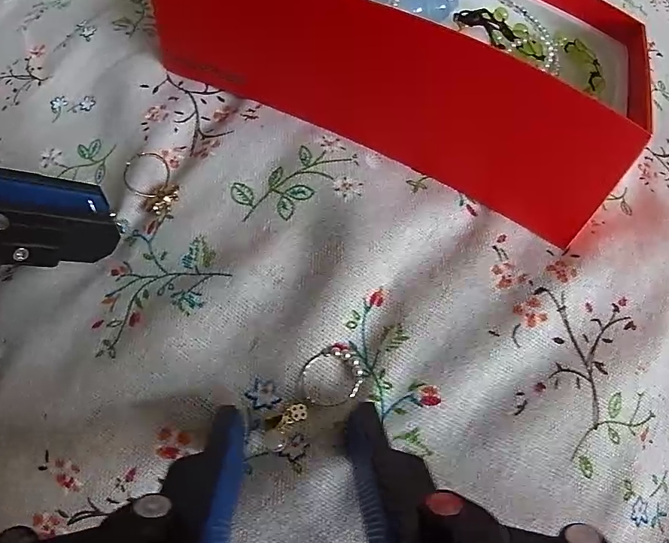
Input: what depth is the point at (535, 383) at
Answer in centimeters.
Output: About 12.4 centimetres.
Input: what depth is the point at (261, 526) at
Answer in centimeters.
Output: About 10.2 centimetres.
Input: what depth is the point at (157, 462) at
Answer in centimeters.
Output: About 10.8 centimetres.
